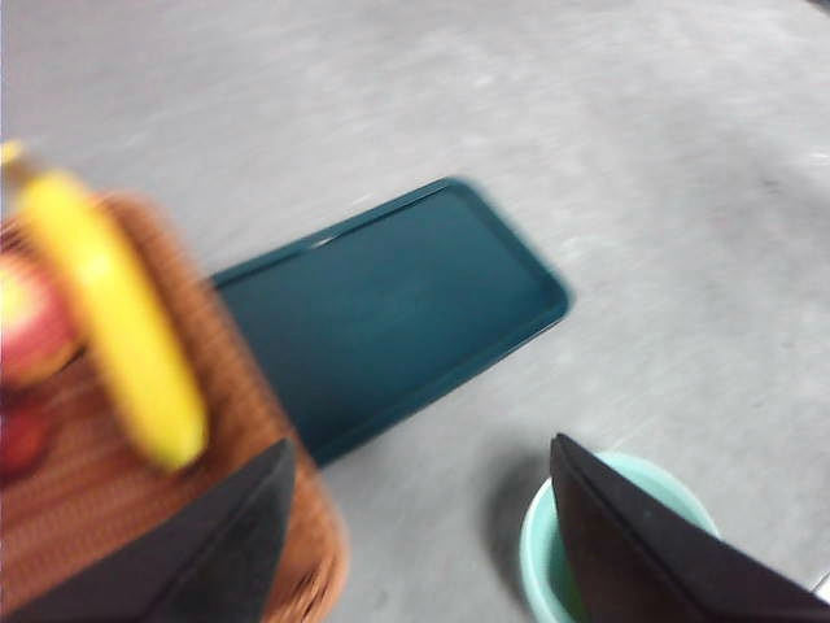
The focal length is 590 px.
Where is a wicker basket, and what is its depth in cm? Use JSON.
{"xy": [94, 496], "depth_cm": 33.7}
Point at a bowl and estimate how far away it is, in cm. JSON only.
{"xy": [549, 583], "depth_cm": 36.2}
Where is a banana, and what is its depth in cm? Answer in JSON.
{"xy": [139, 357], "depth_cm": 34.2}
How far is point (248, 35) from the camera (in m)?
0.58
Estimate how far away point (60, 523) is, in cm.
32.7
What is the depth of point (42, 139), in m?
0.47
